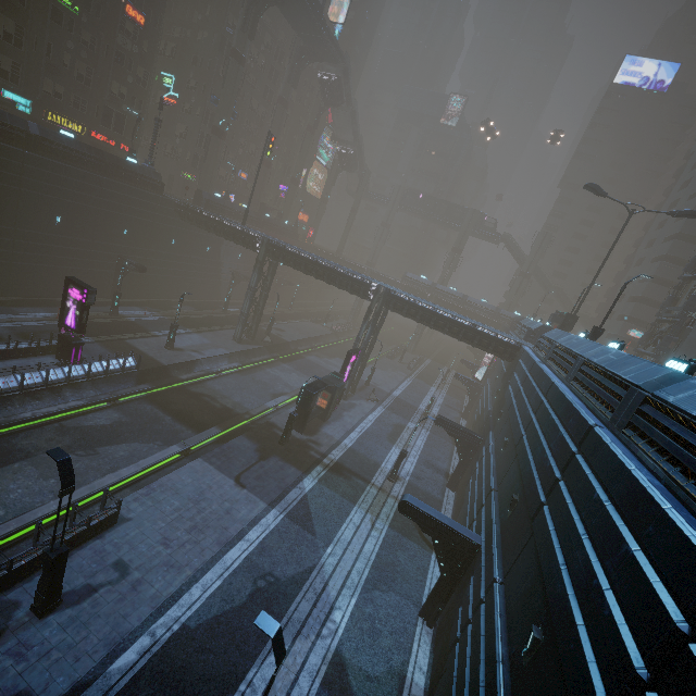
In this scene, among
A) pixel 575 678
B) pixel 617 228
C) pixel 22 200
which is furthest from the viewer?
pixel 617 228

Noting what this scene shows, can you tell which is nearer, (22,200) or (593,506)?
(593,506)

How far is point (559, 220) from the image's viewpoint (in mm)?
77125

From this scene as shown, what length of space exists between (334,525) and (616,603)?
15.1 meters

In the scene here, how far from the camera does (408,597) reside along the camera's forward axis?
1659cm

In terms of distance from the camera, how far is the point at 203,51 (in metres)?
47.0

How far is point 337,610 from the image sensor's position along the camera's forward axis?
580 inches

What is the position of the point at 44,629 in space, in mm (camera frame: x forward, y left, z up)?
(10773, 9410, -8703)

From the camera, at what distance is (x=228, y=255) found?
5103 centimetres

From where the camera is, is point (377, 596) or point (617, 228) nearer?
point (377, 596)

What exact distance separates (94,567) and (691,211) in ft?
141

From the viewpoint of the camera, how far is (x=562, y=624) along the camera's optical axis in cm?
701

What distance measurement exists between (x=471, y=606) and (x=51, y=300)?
130 feet

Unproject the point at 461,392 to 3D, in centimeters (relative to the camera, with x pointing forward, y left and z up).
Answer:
(5503, -1797, -696)

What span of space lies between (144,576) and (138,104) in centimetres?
5151

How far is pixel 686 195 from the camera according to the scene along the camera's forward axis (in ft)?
163

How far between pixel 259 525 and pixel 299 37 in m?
61.1

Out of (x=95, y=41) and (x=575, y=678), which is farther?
(x=95, y=41)

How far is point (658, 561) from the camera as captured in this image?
549cm

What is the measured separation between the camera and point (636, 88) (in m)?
69.8

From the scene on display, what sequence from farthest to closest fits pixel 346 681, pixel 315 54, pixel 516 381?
pixel 315 54, pixel 516 381, pixel 346 681

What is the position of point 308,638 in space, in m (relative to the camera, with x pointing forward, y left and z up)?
(13.26, 1.51, -11.08)

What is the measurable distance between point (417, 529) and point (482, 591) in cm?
967
